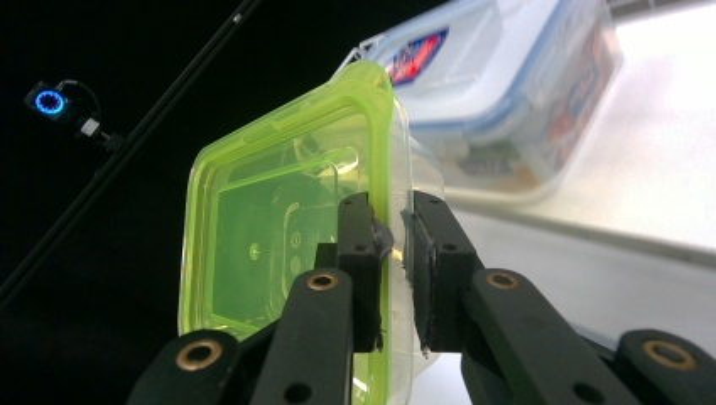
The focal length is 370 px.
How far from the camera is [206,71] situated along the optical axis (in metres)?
1.110

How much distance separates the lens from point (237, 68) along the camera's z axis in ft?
3.805

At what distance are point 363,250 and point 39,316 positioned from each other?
1.276 m

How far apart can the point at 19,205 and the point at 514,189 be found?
1198 millimetres

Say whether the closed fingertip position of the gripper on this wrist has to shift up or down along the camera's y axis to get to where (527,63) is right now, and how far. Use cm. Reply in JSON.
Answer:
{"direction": "up", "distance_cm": 6.8}

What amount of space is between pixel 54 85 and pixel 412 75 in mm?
1087

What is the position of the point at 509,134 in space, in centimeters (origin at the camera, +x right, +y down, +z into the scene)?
(6.8, -3.0, 16.4)

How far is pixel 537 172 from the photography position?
18.7cm

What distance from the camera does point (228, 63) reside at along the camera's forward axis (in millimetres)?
1141

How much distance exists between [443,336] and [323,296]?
30 millimetres

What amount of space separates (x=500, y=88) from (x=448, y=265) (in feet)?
0.381

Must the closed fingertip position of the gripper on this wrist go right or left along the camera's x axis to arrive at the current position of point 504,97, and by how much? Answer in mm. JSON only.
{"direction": "right", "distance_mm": 55}

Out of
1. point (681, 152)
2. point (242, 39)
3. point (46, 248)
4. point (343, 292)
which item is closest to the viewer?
point (343, 292)

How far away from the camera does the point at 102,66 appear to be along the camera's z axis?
38.27 inches

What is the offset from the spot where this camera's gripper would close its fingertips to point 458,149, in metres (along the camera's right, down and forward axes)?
(0.042, -0.033, 0.073)

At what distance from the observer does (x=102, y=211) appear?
3.360 feet

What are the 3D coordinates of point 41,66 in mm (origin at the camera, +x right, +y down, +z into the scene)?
(-787, -338, 909)

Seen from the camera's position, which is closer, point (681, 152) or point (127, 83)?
point (681, 152)

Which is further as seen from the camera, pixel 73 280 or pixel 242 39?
pixel 242 39

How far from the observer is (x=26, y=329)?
0.969m

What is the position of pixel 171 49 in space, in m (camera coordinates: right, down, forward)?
(-0.537, -0.441, 1.054)

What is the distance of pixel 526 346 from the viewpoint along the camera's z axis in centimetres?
5.4

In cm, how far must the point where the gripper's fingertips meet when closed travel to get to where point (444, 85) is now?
11.4

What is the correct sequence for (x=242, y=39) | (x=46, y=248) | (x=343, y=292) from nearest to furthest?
(x=343, y=292), (x=46, y=248), (x=242, y=39)

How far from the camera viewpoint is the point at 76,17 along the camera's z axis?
931 millimetres

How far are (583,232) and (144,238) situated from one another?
119.0 centimetres

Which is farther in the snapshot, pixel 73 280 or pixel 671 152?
pixel 73 280
